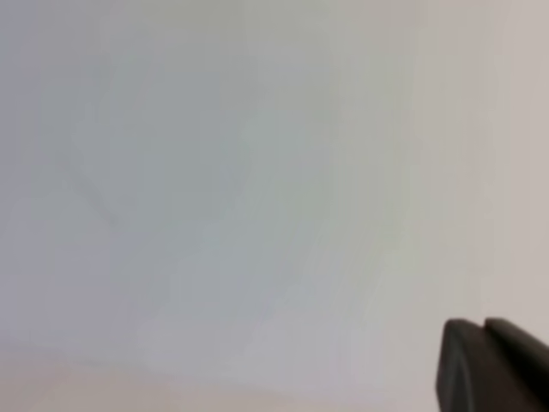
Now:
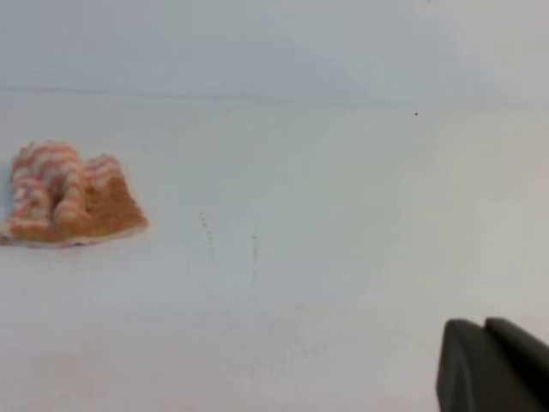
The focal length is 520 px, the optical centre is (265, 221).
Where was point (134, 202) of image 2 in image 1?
out of view
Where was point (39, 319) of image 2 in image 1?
out of view
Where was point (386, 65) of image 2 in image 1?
[383, 393]
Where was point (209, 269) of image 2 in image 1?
out of view
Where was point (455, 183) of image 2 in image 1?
out of view
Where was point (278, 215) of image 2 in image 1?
out of view
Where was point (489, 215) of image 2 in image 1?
out of view
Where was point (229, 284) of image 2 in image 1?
out of view
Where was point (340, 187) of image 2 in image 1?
out of view
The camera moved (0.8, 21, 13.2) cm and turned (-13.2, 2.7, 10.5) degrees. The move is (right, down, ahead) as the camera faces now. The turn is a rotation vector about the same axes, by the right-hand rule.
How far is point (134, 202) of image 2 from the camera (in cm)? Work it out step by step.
In image 1: out of view, so can't triangulate
Depth by eye ≈ 39.5 cm
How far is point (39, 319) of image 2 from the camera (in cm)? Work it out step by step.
In image 1: out of view, so can't triangulate
Depth by eye ≈ 30.6 cm
